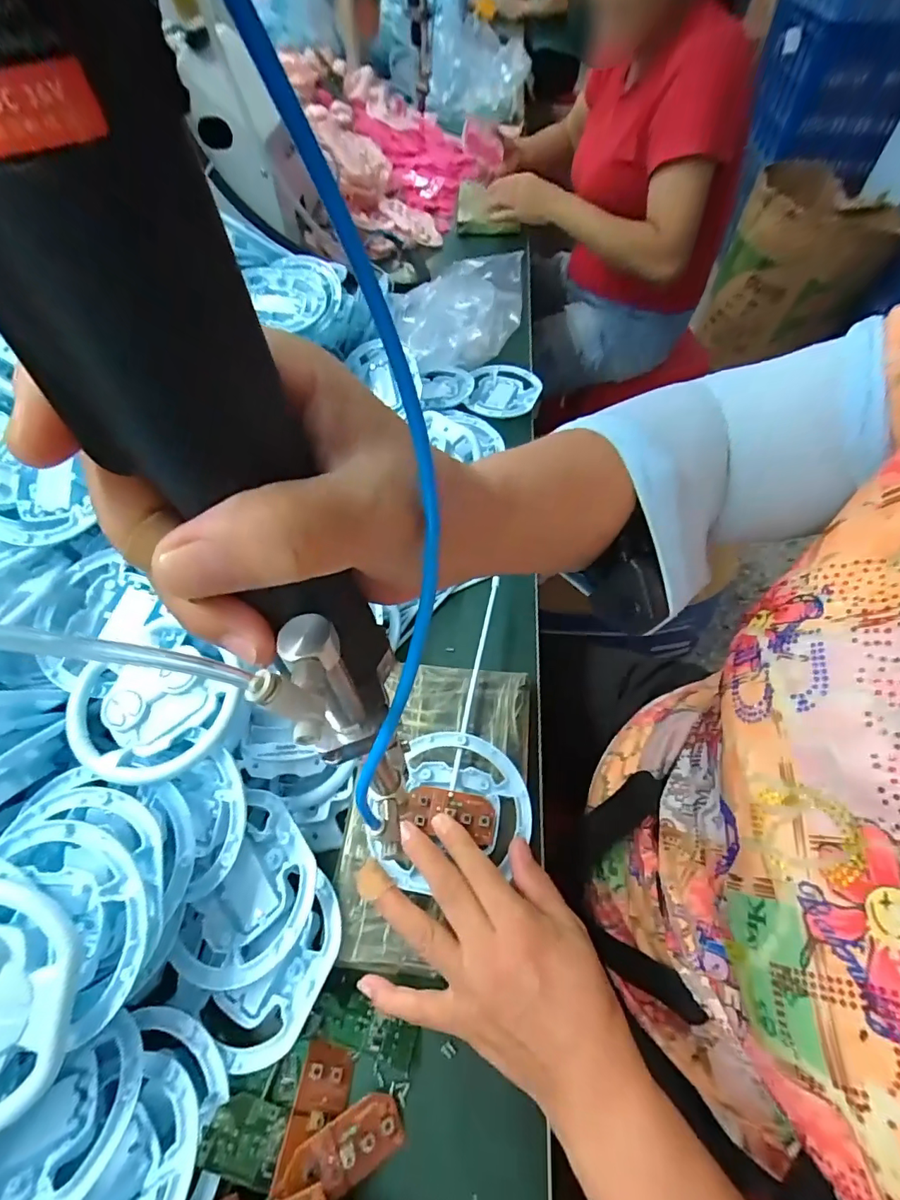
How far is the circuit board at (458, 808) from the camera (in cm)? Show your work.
Edges: (406, 805), (495, 826)
Actual size ≈ 6.1 cm
Apparent size = √((495 − 406)² + (826 − 805)²) = 91 px
Focal length ≈ 500 px
Distance from the camera = focal length × actual size / apparent size = 500 × 6.1 / 91 = 33.5 cm
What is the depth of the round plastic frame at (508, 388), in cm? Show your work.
Edges: (465, 399), (538, 399)
Actual size ≈ 9.3 cm
Apparent size = 538 − 465 = 73 px
Distance from the camera = focal length × actual size / apparent size = 500 × 9.3 / 73 = 63.7 cm
